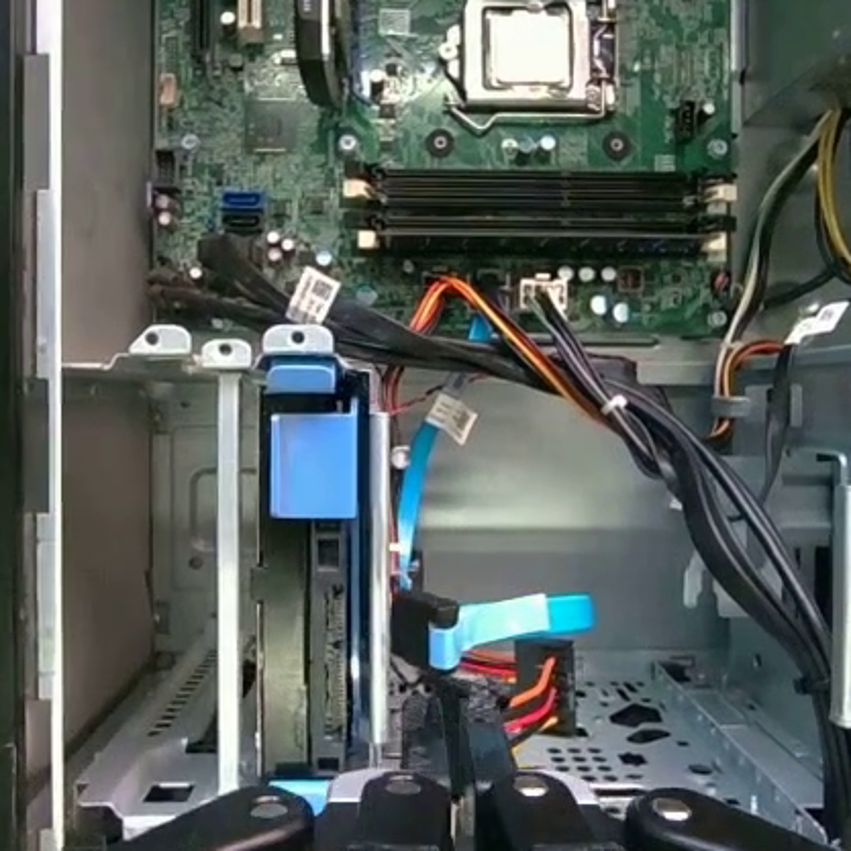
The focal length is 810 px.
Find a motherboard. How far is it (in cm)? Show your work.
Position in the image: (407, 98)
Endpoints: (158, 126), (731, 126)
Apparent size = 731 − 158 = 573 px
True size ≈ 24.2 cm
Distance = focal length × true size / apparent size = 810 × 24.2 / 573 = 34.2 cm
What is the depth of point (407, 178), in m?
0.332
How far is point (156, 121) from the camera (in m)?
0.336
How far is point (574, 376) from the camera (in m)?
0.289
